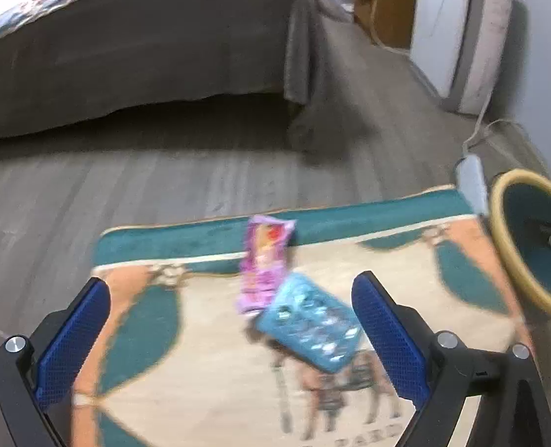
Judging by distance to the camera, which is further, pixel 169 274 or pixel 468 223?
pixel 468 223

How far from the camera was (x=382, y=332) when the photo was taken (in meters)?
0.093

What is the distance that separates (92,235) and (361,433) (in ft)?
2.197

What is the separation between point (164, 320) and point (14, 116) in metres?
1.047

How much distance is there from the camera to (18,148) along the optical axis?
837 millimetres

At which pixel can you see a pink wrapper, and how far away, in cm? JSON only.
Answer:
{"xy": [263, 259], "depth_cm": 31.0}

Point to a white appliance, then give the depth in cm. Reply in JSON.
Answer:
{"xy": [459, 31], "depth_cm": 72.3}

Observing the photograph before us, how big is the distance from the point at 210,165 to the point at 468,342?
0.692 meters

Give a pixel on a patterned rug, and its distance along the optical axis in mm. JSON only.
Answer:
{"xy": [202, 400], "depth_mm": 244}

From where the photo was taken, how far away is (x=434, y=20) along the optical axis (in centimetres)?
84.1

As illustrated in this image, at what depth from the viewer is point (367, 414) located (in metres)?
0.237

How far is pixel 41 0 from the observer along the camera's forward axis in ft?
1.653

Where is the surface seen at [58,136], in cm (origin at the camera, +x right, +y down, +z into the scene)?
(-77.8, -30.3, 86.3)

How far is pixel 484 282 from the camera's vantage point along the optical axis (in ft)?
0.992

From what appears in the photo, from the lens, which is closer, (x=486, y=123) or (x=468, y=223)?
(x=468, y=223)

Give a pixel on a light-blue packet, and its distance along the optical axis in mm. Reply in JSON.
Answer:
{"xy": [308, 326], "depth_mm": 275}

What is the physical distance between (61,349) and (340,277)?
28.8 cm

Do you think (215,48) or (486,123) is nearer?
(215,48)

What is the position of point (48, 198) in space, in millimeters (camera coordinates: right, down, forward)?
(-641, -57, 688)

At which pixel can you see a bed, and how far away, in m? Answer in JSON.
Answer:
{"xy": [132, 31], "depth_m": 0.588}

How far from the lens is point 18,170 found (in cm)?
76.3

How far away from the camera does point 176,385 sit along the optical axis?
25.0 centimetres
